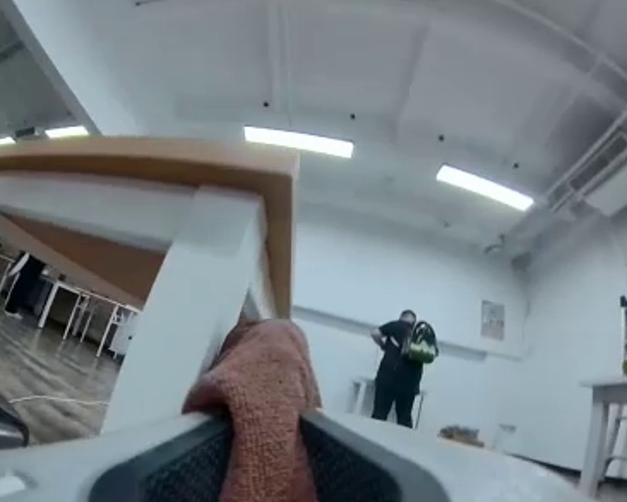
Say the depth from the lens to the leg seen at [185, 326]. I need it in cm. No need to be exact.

The camera is separated from the leg seen at [185, 326] by 13 cm.

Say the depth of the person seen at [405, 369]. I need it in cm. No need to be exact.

The camera is separated from the person seen at [405, 369] by 238 cm.

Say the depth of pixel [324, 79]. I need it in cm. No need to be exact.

The camera is separated from pixel [324, 79] by 261 cm.

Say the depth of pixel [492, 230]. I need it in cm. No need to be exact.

The camera is separated from pixel [492, 230] by 366 cm.

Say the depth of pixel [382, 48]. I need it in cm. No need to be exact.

The camera is separated from pixel [382, 48] by 222 cm.

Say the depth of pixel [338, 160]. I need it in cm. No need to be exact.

The camera is separated from pixel [338, 160] by 343 cm.

